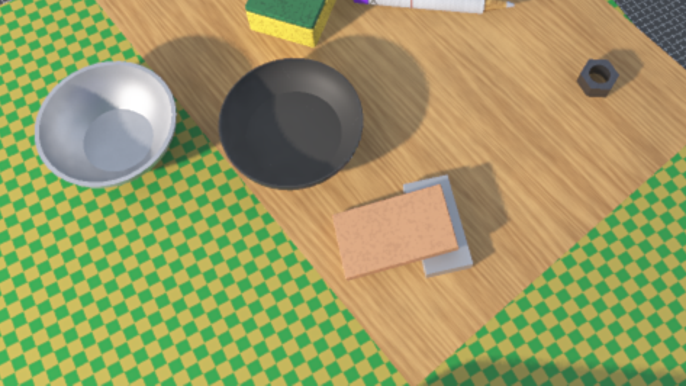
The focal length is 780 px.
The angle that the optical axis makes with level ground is 69 deg.
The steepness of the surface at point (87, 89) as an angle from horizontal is 60 deg.
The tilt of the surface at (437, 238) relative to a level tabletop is 11 deg.
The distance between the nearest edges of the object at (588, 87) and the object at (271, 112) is 17cm.
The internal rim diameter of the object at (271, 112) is 10cm.
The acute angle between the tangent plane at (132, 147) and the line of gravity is 90 deg.
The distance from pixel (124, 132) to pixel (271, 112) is 11cm.
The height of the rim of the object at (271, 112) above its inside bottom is 2cm.
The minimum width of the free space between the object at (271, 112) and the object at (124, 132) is 3cm.
